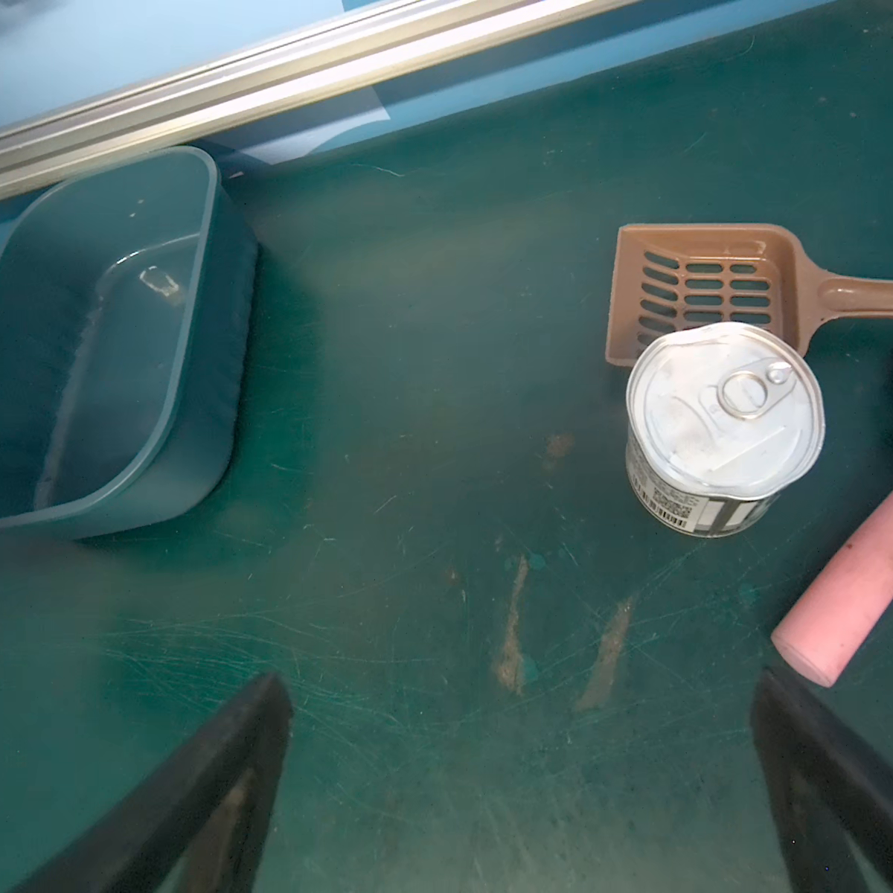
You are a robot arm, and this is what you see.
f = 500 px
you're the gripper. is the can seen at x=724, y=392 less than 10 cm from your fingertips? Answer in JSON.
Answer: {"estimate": false}
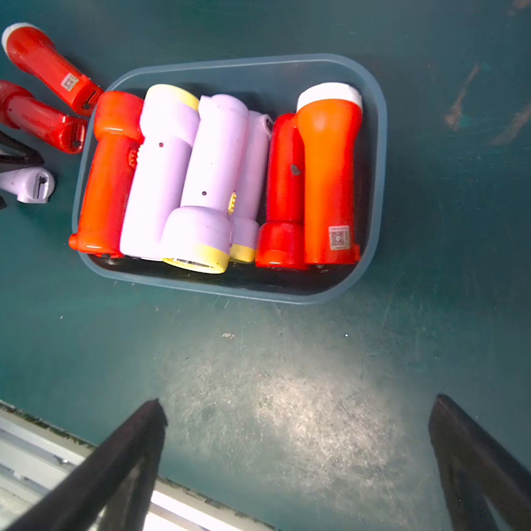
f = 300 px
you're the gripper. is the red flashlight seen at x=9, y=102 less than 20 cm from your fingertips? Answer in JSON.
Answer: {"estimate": false}
